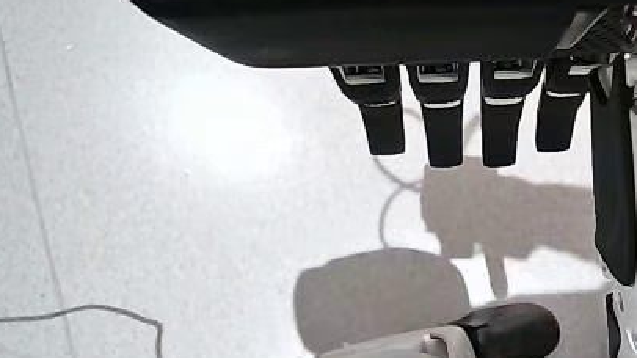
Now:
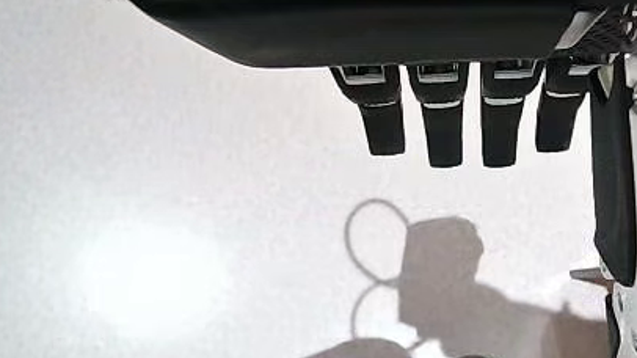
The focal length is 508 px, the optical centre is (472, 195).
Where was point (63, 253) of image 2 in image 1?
[175, 76]
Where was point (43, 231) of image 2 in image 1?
[162, 48]
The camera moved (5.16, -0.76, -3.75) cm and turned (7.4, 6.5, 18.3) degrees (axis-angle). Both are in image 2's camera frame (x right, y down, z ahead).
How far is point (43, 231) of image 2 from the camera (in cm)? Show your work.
Match in image 1: (162, 48)
Lens distortion: small
With the camera's turn undone = (162, 48) rotated by (-7.4, -6.5, -18.3) degrees = (61, 227)
Parallax in x = 61 - 43 = 18 px
Pixels from centre = 61 - 472 = -411 px
Depth = (focal length * move right - pixels from centre * move ahead) / parallax = (508 * 5.16 - (-411) * (-3.75)) / 18 = (2621.28 - 1541.25) / 18 = 1080.03 / 18 = 60.0 cm
